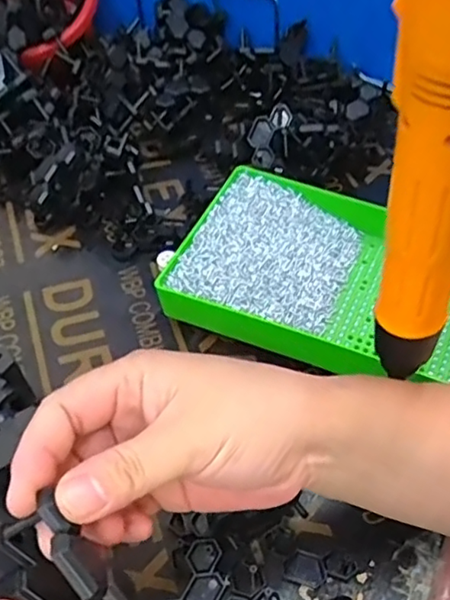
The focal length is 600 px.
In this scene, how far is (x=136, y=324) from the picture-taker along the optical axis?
46.8 centimetres

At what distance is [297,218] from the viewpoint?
1.616 ft

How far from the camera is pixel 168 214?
0.544 metres

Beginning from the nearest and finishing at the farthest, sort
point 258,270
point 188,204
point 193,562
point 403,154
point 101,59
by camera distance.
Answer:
1. point 403,154
2. point 193,562
3. point 258,270
4. point 188,204
5. point 101,59

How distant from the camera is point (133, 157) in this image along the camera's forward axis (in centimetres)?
57.5

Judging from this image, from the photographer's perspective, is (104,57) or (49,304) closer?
(49,304)

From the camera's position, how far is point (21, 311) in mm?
485

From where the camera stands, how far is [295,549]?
343 mm

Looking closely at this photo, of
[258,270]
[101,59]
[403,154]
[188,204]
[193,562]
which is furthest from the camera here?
[101,59]

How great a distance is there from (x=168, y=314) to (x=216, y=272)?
48 millimetres

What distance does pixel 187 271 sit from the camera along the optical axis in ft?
1.484

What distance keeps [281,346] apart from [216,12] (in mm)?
394

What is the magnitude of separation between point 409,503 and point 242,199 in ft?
0.956

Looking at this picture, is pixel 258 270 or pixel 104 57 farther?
pixel 104 57

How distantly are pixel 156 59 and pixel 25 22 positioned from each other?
0.391 feet

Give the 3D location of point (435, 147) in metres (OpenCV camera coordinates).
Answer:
(0.069, -0.048, 0.201)

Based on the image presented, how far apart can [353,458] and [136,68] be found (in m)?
0.491

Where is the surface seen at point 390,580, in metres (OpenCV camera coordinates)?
(0.098, 0.166, 0.327)

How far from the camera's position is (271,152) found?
1.918 feet

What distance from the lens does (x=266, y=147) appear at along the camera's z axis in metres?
0.581

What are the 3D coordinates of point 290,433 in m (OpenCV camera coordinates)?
(0.027, 0.056, 0.245)

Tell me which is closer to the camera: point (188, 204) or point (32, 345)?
point (32, 345)

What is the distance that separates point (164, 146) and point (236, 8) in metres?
0.160
